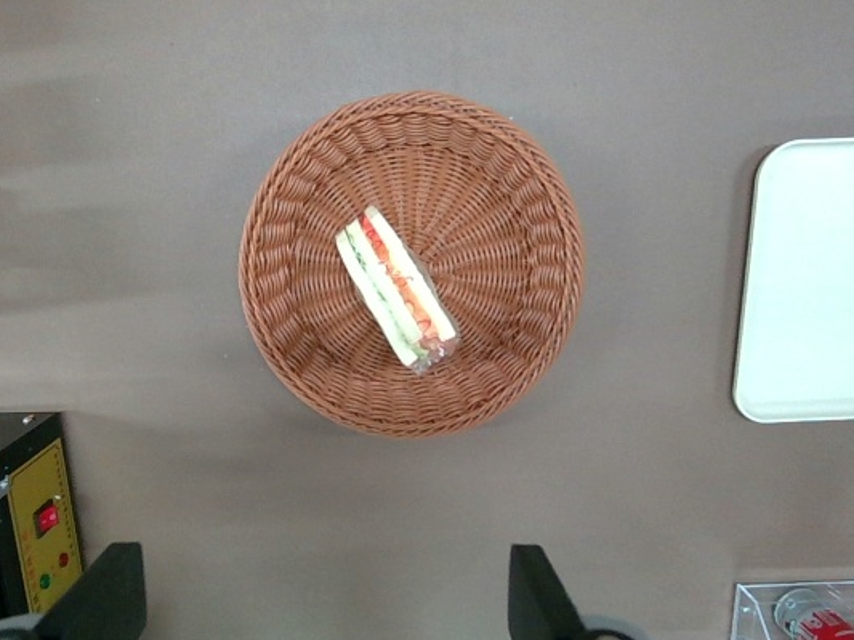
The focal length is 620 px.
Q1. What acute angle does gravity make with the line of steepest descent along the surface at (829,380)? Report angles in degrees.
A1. 89°

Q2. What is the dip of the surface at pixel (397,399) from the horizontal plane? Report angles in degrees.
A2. 48°

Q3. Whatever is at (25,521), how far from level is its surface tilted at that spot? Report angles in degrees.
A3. 89°

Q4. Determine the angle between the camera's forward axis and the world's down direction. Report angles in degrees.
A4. 11°

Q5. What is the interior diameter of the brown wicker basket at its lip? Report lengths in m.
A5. 0.274 meters

